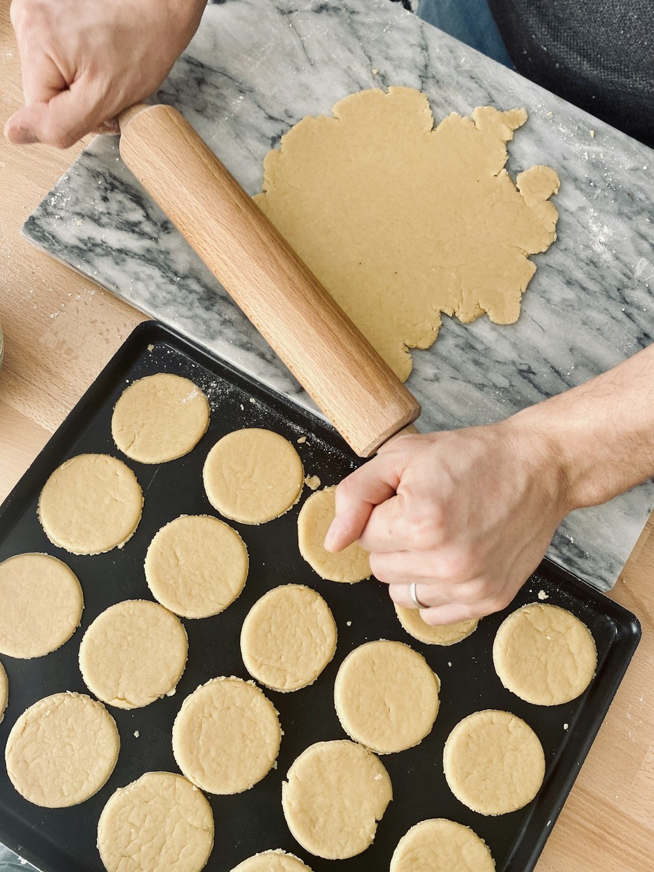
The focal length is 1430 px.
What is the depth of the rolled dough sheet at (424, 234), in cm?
93.6
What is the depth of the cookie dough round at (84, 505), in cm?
89.0
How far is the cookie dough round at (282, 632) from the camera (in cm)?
87.9
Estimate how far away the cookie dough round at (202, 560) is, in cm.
88.7
